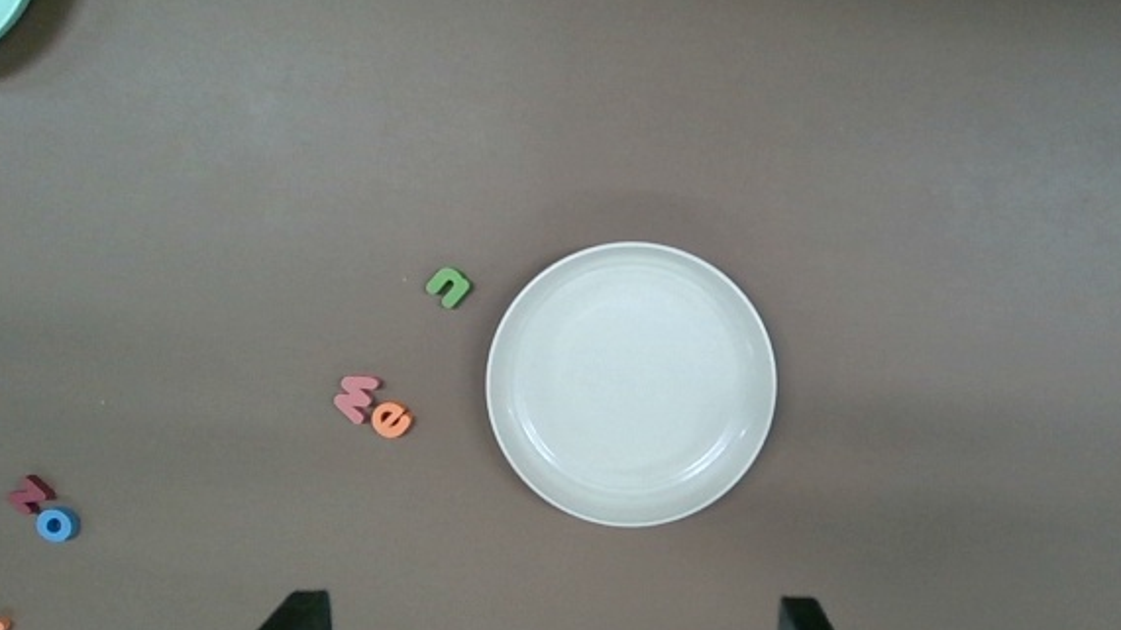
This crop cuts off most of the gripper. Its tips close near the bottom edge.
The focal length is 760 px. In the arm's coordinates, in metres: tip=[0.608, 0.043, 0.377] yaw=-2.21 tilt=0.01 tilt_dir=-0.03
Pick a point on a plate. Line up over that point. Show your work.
Plate: pixel (631, 381)
Where the gripper would land: (594, 364)
Error right in the image ≈ 0.025 m
Error up in the image ≈ -0.012 m
Image right, in the arm's axes = (cos(yaw), sin(yaw)) = (cos(-2.21), sin(-2.21)) = (-0.597, -0.803)
Image up, in the arm's axes = (-sin(yaw), cos(yaw)) = (0.803, -0.597)
Move = error right × image right + error up × image up = 0.025 × (-0.597, -0.803) + (-0.012) × (0.803, -0.597) = (-0.025, -0.013) m
Target = tip + move = (0.608, 0.043) + (-0.025, -0.013) = (0.583, 0.030) m
Distance to move = √((-0.025)² + (-0.013)²) = 0.028 m
Lined up before the move (within 0.02 m)? 0.028 ≥ 0.02, so no
